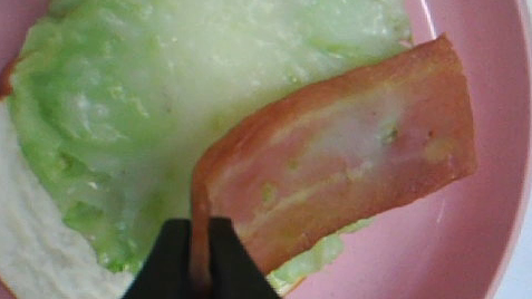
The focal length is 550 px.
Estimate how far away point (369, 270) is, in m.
0.185
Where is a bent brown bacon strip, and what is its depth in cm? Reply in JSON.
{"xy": [369, 138], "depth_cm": 15.3}
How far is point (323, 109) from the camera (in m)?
0.147
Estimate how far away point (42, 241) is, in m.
0.143
